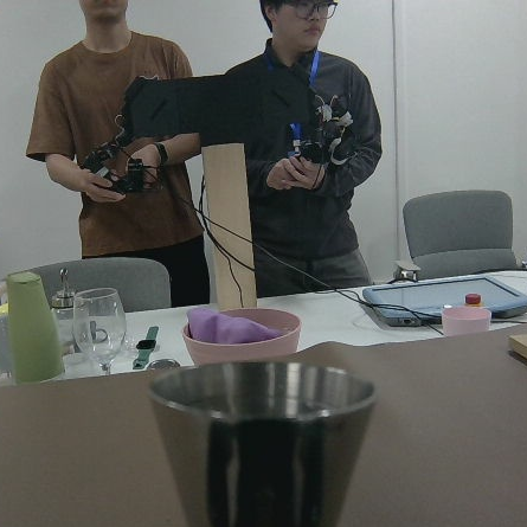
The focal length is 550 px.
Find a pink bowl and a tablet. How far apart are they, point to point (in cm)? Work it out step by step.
Pink bowl: pixel (204, 352), depth ≈ 83.2 cm
Tablet: pixel (404, 302), depth ≈ 117.3 cm
Difference across the image ≈ 42.6 cm
Depth difference = 117.3 - 83.2 = 34.1 cm
Total distance = √(difference across the image² + depth difference²) = √(42.6² + 34.1²) = 54.6 cm
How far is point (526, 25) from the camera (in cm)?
255.0
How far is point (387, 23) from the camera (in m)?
2.482
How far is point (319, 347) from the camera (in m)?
0.722
